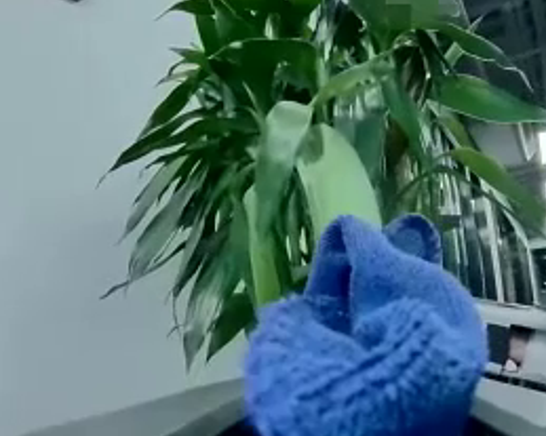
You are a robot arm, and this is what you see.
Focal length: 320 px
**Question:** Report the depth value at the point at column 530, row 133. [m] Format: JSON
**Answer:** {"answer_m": 2.969}

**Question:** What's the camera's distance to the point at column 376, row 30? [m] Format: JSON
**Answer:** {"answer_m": 0.352}

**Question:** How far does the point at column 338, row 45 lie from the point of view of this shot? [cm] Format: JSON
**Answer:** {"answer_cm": 40.3}

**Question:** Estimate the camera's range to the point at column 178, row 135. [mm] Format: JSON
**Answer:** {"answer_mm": 445}

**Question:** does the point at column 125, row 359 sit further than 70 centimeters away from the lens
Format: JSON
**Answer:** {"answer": false}

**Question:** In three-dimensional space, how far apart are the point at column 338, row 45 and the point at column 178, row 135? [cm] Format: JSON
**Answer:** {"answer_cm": 25.5}

